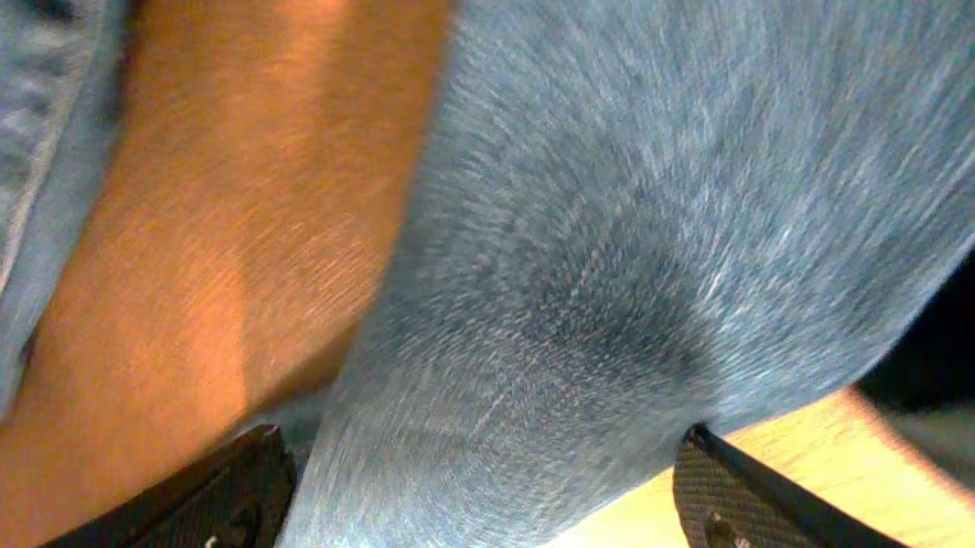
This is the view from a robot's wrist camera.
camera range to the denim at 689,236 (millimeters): 137
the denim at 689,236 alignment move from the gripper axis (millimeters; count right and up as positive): [57, 23]
